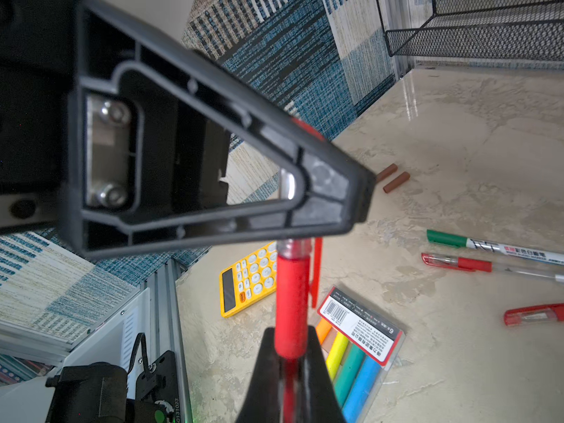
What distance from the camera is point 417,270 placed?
0.28 meters

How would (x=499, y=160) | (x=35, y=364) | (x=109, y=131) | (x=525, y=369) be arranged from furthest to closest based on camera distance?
(x=35, y=364) → (x=499, y=160) → (x=525, y=369) → (x=109, y=131)

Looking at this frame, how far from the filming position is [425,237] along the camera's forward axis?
30.3 centimetres

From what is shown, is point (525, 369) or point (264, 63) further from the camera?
point (264, 63)

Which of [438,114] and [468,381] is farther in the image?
[438,114]

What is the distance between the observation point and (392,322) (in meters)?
0.27

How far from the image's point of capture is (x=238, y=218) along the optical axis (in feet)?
0.21

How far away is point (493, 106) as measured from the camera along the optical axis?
36.8 cm

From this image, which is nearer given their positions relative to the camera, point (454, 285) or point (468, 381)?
point (468, 381)

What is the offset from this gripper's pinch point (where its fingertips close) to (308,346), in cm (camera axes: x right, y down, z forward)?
(0.7, -0.7, -1.4)

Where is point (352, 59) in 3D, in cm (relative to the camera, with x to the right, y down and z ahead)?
(16.4, -33.0, 54.4)

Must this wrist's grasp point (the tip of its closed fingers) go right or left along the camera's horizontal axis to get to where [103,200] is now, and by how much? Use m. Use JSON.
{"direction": "left", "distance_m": 0.051}

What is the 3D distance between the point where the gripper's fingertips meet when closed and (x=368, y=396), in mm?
208

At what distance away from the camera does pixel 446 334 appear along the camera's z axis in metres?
0.24

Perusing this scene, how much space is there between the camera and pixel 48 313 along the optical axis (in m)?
0.51

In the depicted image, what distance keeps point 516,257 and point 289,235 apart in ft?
1.00

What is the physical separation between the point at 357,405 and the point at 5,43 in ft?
1.00

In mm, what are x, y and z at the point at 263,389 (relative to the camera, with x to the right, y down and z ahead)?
(-5, 45, 66)

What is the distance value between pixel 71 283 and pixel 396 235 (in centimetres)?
62.7

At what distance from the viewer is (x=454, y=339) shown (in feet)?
0.76

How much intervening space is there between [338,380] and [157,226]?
260mm

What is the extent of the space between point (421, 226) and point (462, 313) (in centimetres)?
10.9

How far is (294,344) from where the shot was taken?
0.249 feet

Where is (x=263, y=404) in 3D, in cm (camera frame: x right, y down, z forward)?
(-0.5, 4.6, 6.2)

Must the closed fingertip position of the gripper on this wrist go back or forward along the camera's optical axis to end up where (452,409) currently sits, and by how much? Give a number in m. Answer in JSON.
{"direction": "forward", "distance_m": 0.110}

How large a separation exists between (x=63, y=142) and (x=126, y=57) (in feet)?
0.09

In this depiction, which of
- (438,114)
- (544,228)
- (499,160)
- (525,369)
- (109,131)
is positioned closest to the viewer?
(109,131)
